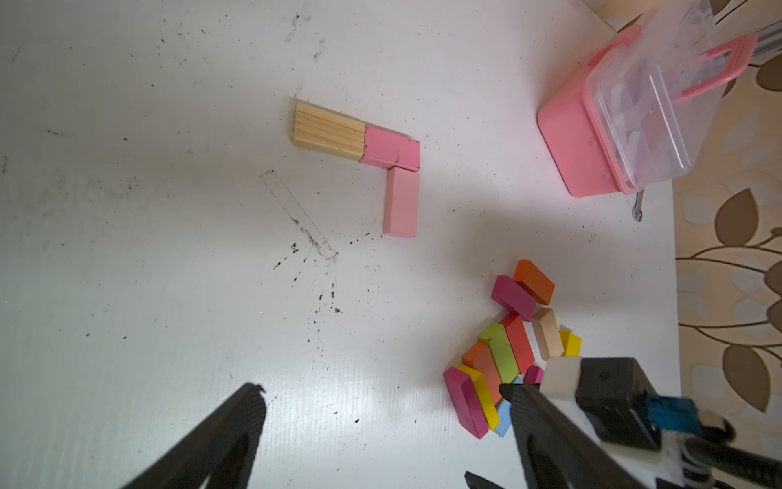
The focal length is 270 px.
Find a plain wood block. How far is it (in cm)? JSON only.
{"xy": [330, 133], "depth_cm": 23.1}
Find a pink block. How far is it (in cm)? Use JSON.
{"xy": [392, 150], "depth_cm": 25.8}
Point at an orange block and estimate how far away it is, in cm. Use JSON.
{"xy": [528, 277], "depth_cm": 33.7}
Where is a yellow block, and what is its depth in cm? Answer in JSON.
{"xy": [484, 396], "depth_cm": 27.6}
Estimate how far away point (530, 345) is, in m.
0.330
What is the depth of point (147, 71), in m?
0.188
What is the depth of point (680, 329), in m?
0.609
